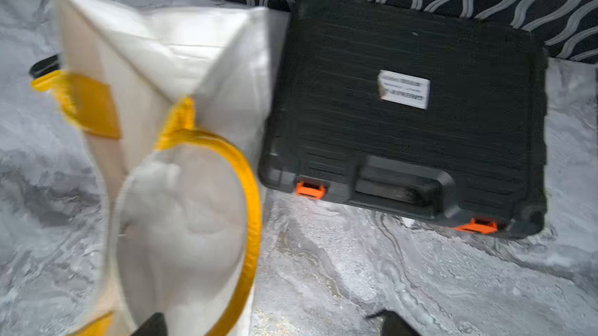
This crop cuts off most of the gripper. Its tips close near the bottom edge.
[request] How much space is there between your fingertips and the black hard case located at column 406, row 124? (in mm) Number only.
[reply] 313
